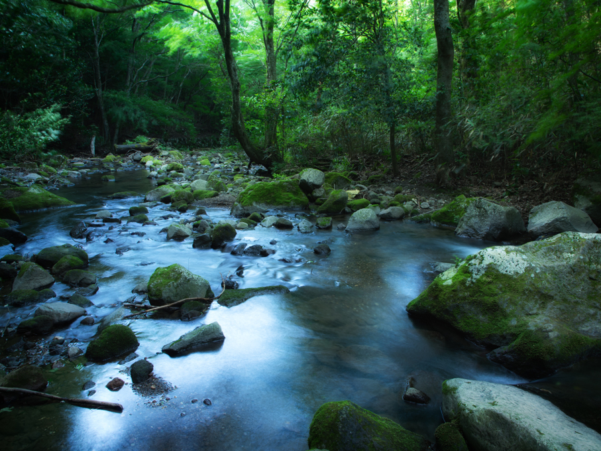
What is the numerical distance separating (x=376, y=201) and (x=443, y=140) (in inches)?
93.9

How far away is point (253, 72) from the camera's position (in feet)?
82.5

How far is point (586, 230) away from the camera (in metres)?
5.93

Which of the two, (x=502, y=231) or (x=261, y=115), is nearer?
(x=502, y=231)

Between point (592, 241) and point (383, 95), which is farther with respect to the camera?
point (383, 95)

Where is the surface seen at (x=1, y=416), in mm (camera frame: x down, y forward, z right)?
(1294, 2562, -2027)

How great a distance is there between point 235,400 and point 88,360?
1.39m

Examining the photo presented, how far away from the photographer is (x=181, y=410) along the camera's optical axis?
2.68m

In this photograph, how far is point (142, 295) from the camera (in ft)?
14.8

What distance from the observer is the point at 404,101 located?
32.2ft

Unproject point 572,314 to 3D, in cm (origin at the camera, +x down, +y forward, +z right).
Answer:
(80, 320, 245)

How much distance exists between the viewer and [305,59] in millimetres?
10016

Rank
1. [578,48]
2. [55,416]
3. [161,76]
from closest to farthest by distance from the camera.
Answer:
1. [55,416]
2. [578,48]
3. [161,76]

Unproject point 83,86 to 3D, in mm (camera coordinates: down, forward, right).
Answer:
(-6980, 18788, -10862)

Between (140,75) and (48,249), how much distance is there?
79.3 feet

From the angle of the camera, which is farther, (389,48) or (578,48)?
(389,48)

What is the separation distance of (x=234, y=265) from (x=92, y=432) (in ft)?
11.1

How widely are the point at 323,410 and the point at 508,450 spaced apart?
106 centimetres

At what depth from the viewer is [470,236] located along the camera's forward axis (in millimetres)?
6922

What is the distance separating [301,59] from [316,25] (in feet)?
3.05

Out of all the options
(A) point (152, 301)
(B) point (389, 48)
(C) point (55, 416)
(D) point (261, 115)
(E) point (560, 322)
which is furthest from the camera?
(D) point (261, 115)

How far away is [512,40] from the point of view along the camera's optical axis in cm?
768

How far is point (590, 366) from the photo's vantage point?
115 inches
